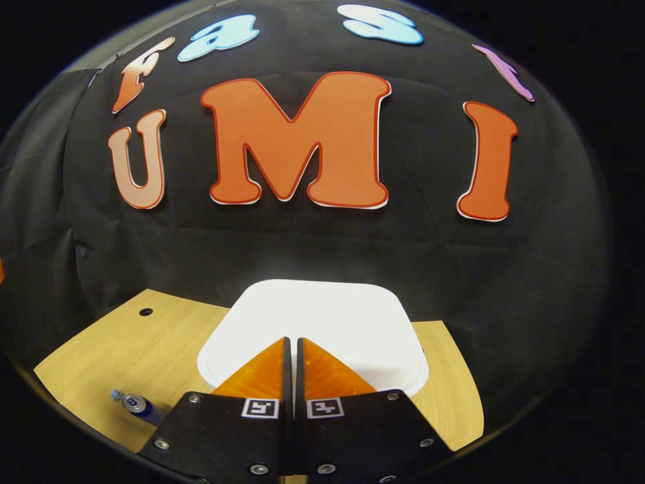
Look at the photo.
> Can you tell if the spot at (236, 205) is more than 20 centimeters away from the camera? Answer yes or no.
yes
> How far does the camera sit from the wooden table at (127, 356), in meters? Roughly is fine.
0.30 meters
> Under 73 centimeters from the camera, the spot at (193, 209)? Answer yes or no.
yes
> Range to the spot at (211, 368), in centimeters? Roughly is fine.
13 centimeters
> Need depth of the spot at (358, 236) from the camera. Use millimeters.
416 millimeters
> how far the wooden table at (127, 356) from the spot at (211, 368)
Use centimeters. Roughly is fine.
49 centimeters
